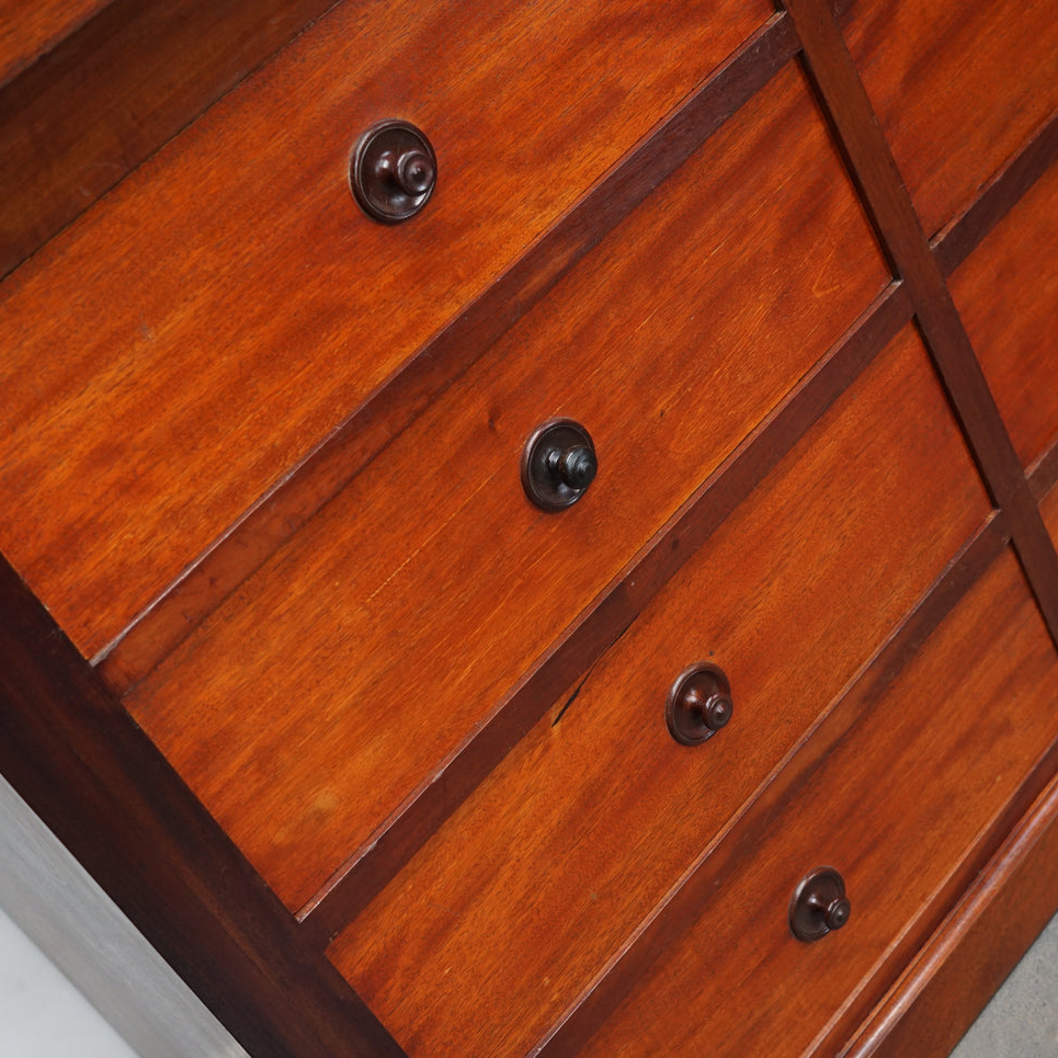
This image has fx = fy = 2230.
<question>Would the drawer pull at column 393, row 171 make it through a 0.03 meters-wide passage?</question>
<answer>No.</answer>
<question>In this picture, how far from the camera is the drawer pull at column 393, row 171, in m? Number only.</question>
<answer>1.050</answer>
